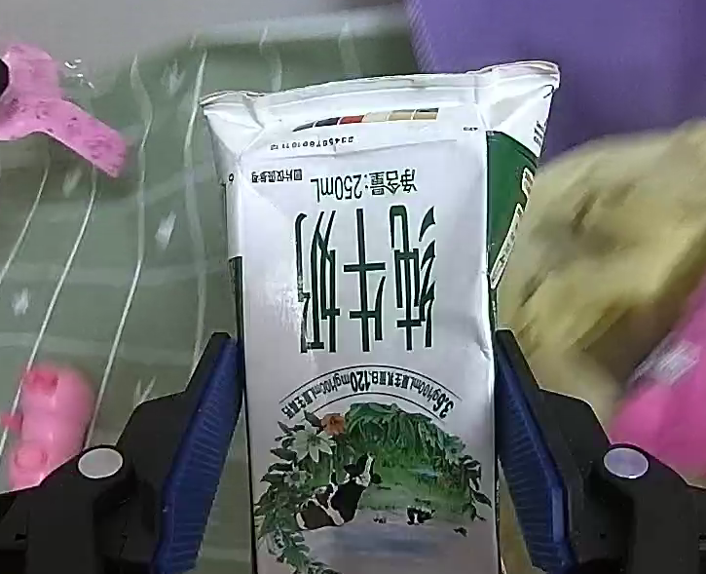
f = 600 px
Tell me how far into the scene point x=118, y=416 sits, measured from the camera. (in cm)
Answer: 27.1 cm from the camera.
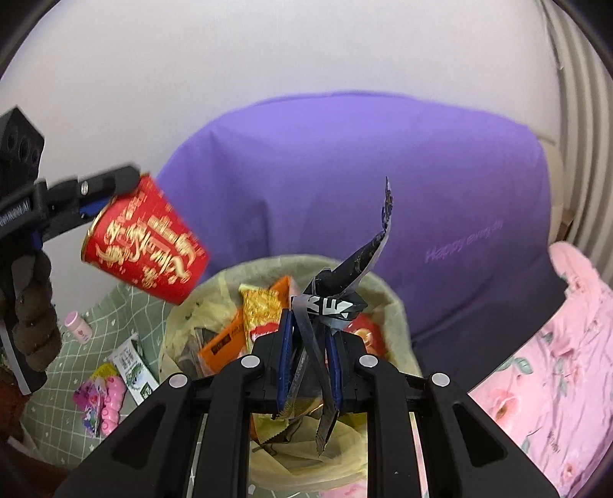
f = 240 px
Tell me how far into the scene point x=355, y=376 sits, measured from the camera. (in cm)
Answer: 7.3 cm from the camera.
